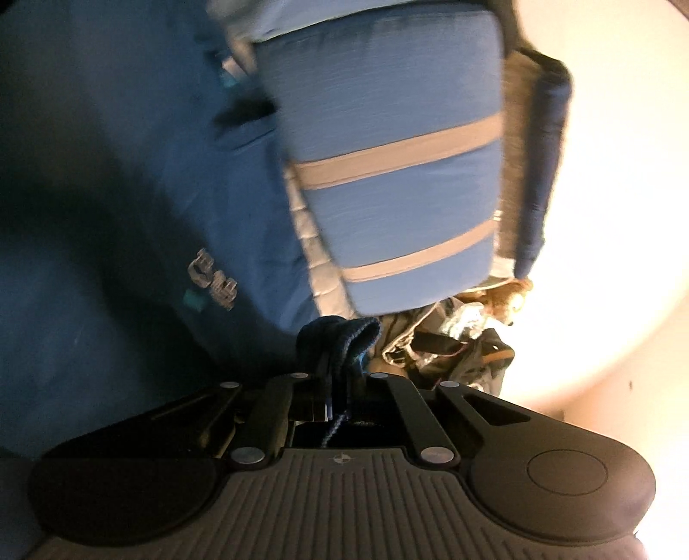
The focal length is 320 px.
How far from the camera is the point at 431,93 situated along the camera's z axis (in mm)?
318

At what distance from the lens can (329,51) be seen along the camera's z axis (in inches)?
10.74

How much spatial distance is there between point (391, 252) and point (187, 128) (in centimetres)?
38.8

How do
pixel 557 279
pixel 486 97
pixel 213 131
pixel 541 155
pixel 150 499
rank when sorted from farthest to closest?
1. pixel 557 279
2. pixel 541 155
3. pixel 486 97
4. pixel 213 131
5. pixel 150 499

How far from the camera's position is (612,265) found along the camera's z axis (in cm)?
96.2

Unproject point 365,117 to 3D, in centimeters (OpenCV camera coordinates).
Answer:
(2.9, -19.6, 33.4)

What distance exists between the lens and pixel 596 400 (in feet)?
5.89

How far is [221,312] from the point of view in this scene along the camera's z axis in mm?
247

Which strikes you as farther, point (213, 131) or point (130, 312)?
point (213, 131)

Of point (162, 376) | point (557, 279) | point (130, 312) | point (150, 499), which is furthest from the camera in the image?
point (557, 279)

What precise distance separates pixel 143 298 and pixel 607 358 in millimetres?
2518

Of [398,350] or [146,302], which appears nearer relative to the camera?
[146,302]

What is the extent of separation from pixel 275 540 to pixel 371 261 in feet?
1.67

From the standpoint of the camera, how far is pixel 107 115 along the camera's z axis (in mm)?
122

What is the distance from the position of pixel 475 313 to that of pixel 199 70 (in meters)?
0.76

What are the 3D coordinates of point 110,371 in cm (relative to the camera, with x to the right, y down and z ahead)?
(-12.3, 4.6, 13.4)

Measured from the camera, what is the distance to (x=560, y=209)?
0.82 m

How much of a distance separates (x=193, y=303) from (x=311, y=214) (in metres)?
0.28

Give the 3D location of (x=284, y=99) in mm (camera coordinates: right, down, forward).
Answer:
(-64, -212, 314)

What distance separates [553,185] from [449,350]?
43.9 centimetres

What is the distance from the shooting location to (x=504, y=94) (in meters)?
0.42

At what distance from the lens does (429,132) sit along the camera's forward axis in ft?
1.18

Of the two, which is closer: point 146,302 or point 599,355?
point 146,302
